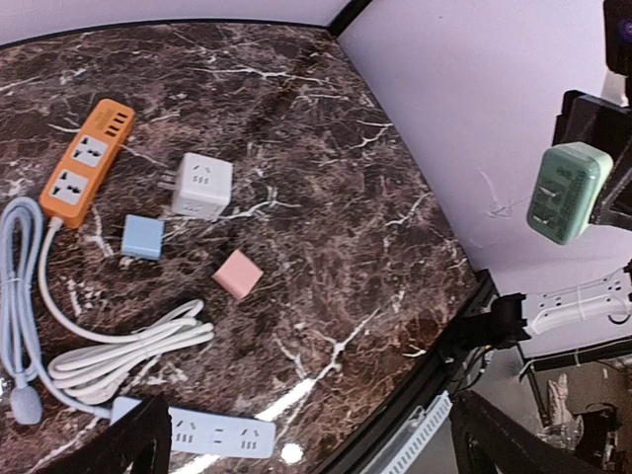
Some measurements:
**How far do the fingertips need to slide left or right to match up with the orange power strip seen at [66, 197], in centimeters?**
Left 25.2 centimeters.

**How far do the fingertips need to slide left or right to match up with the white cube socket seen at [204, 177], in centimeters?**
Left 11.7 centimeters.

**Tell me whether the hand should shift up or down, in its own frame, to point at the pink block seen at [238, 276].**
Down.

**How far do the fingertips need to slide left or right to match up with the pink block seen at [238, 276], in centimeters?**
Left 8.2 centimeters.

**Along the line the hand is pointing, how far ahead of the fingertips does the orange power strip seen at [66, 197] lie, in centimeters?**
21.5 centimeters.

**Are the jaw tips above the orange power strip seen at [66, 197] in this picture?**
No.

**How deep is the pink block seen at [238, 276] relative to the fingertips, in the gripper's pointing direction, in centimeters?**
26.2 centimeters.

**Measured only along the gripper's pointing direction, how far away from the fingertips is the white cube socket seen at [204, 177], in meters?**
0.290 meters.

